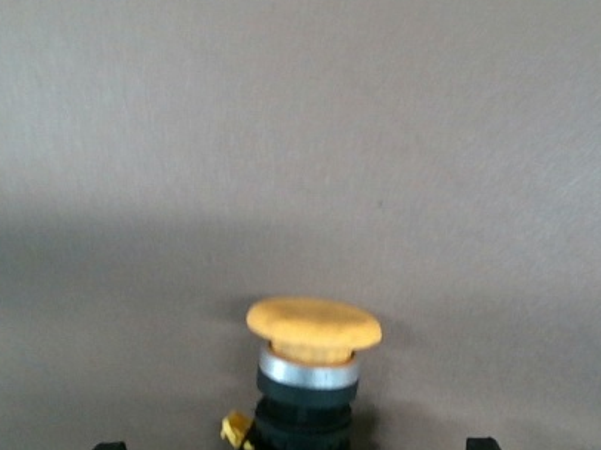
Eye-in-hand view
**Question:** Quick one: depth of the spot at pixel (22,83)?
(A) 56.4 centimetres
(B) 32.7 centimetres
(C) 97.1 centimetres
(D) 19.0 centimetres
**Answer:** D

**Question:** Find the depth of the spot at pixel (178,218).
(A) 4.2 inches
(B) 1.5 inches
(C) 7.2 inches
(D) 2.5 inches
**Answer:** C

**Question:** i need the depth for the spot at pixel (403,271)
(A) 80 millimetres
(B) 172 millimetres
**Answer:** B

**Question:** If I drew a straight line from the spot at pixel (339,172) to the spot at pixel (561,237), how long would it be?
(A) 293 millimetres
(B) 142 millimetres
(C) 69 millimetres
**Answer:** C

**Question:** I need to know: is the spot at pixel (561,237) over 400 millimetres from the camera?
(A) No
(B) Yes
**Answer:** A

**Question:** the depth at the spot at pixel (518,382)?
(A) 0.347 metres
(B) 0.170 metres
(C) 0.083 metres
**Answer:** B

